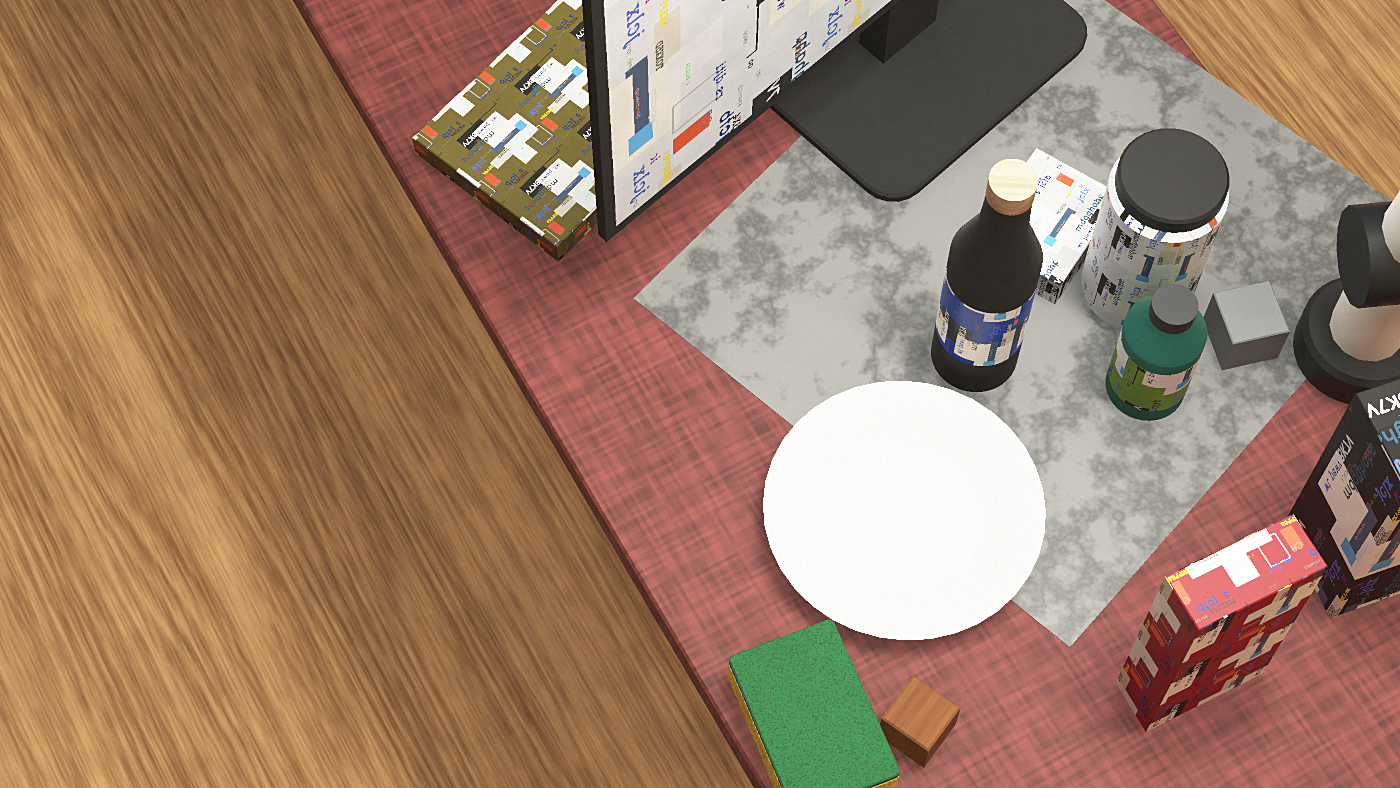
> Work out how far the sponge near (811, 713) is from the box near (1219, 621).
About 0.27 metres
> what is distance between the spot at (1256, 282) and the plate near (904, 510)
About 0.31 metres
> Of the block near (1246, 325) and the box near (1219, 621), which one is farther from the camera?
The block
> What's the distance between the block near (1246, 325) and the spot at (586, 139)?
About 0.48 metres
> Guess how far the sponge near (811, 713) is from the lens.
About 1.54 metres
